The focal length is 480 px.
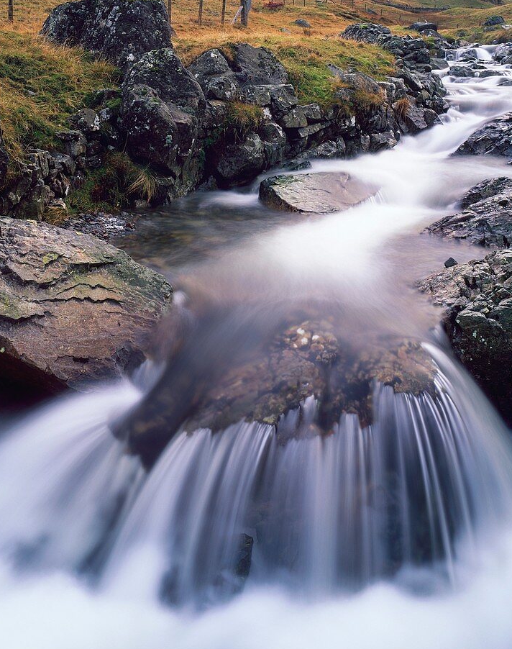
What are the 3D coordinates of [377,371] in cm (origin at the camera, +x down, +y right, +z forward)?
(64, 164, 650)

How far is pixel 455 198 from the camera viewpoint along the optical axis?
1331 centimetres

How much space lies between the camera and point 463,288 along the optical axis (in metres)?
7.63

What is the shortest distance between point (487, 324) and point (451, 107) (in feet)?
63.3

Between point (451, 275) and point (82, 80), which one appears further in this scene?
point (82, 80)

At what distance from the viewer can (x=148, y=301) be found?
7.65 meters

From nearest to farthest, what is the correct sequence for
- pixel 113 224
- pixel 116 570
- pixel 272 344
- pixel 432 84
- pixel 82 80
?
pixel 116 570 < pixel 272 344 < pixel 113 224 < pixel 82 80 < pixel 432 84

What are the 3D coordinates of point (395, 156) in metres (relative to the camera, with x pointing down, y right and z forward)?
(-5.99, 4.99, 16.97)

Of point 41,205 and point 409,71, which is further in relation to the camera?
point 409,71

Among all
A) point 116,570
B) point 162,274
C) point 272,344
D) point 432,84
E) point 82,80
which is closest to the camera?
point 116,570

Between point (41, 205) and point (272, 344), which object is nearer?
point (272, 344)

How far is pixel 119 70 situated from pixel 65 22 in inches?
122

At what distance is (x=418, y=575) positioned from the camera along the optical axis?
510 cm

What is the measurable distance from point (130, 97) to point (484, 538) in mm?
11631

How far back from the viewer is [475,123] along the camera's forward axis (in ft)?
65.6

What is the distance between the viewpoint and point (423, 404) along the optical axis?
6.20 meters

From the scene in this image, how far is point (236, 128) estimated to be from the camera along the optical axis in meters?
13.5

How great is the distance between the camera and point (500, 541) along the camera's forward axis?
5.42 m

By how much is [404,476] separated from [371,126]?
14.8 metres

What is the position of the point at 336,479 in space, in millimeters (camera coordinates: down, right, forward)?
(1815, 940, 5649)

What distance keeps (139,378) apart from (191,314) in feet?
5.25

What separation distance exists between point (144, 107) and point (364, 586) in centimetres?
1086

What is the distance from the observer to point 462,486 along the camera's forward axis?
19.0 feet
